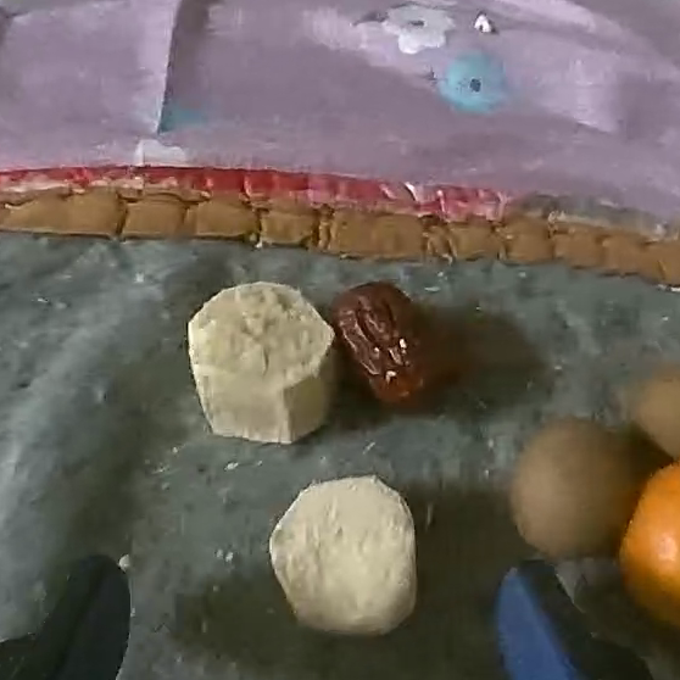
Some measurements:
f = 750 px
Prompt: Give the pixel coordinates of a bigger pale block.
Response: 258,377

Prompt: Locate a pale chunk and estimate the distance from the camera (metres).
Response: 345,555, 0.12 m

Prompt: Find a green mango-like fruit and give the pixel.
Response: no green mango-like fruit in view

